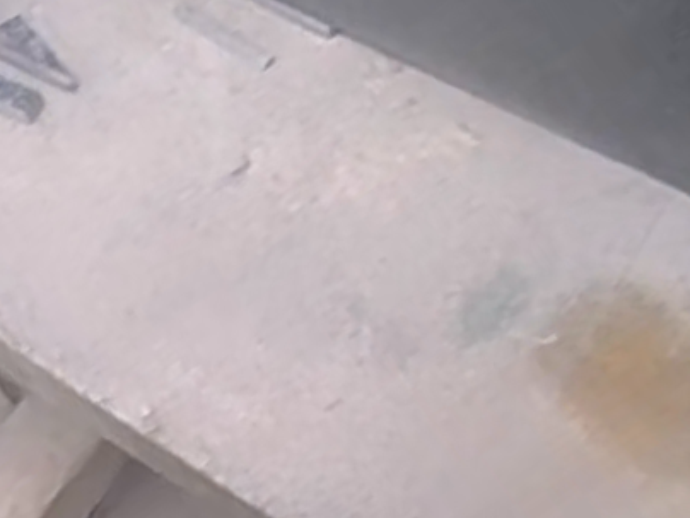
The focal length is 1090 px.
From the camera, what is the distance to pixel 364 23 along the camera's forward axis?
100.1 cm

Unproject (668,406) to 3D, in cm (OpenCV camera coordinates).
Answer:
(24.9, 11.3, 84.9)

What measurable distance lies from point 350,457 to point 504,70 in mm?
358

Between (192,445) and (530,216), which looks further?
(530,216)

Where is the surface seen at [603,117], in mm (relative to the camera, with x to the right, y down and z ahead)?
(216, -118, 921)

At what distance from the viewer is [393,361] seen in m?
0.871

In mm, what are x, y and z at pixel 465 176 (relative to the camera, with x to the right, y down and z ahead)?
(104, -71, 949)

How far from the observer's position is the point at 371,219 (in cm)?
93.7

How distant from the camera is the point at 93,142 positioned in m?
0.989

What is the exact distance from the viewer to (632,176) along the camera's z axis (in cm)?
93.8

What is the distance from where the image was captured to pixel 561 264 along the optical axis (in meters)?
0.907

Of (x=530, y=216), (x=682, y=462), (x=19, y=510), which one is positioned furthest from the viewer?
(x=19, y=510)

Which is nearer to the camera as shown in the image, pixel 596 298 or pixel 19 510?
pixel 596 298

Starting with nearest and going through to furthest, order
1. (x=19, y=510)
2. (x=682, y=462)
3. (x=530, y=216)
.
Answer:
(x=682, y=462) → (x=530, y=216) → (x=19, y=510)

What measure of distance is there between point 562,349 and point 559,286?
5.6 cm

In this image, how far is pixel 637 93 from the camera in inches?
34.52

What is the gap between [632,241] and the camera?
0.911 m

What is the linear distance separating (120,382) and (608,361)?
388 mm

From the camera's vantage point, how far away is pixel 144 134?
0.994 meters

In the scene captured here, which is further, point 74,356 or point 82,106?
point 82,106

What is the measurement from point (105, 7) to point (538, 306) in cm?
51.8

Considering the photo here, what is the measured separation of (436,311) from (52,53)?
44.6 centimetres

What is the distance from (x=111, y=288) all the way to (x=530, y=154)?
379 mm
